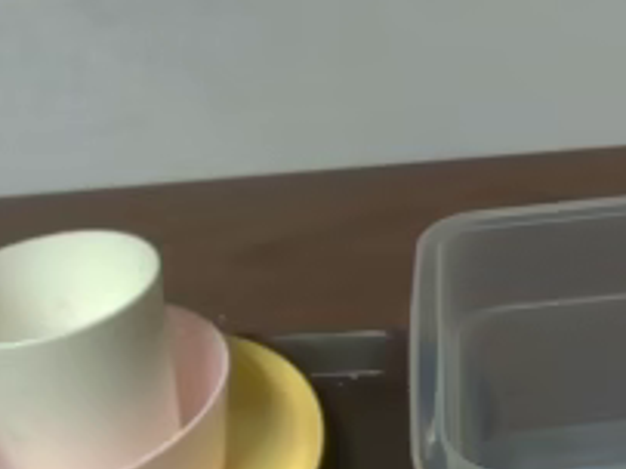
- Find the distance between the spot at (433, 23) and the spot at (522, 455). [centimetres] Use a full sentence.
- Between the spot at (433, 23) and the spot at (522, 455), the distance is 31.2 cm.
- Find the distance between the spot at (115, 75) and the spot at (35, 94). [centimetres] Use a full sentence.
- Between the spot at (115, 75) and the spot at (35, 94), the distance is 5.2 cm.
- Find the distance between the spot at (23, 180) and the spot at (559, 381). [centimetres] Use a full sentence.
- Between the spot at (23, 180) and the spot at (559, 381), the distance is 43.3 cm.
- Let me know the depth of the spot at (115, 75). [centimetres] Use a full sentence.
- Judging by eye, the spot at (115, 75) is 62.5 cm from the camera.
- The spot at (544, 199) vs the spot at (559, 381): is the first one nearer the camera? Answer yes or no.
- no
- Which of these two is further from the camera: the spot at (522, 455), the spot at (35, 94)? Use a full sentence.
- Between the spot at (35, 94) and the spot at (522, 455), the one that lies farther from the camera is the spot at (35, 94).
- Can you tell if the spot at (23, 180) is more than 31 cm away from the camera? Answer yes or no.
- yes
